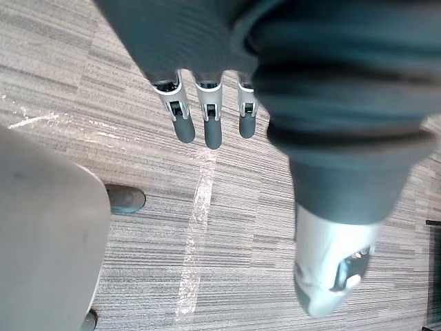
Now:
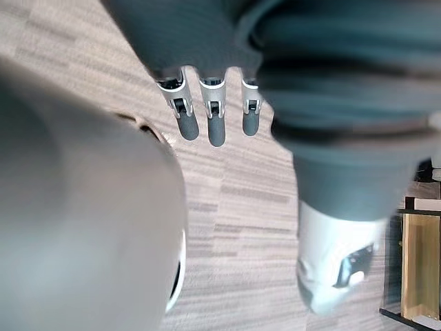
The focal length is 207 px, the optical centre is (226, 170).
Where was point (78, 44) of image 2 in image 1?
[133, 69]
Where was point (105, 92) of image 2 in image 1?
[156, 111]
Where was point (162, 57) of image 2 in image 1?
on the gripper
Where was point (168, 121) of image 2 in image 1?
hidden
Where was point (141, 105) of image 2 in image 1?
hidden
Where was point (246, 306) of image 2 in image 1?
[283, 318]
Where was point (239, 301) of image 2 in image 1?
[276, 313]
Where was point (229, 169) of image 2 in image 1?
[266, 180]
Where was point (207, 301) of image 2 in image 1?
[246, 311]
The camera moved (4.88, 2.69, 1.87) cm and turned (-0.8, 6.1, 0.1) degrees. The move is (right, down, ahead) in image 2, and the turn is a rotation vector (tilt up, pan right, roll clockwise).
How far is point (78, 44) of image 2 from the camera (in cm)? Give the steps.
Match in image 1: (133, 69)
Lens distortion: small
Corrected for the turn = (133, 69) rotated by (0.8, -6.1, -0.1) degrees = (104, 60)
Shift in x = 104 − 78 = 26 px
Pixels from centre = 104 − 226 = -122 px
Depth = (focal length × move right − pixels from centre × move ahead) ÷ shift = (207 × 4.88 − (-122) × 1.87) ÷ 26 = (1010.16 − (-228.14)) ÷ 26 = 1238.3 ÷ 26 = 47.6 cm
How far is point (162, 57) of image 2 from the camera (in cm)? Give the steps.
Match in image 1: it moves with the camera, so can't triangulate
Depth by eye ≈ 8.0 cm
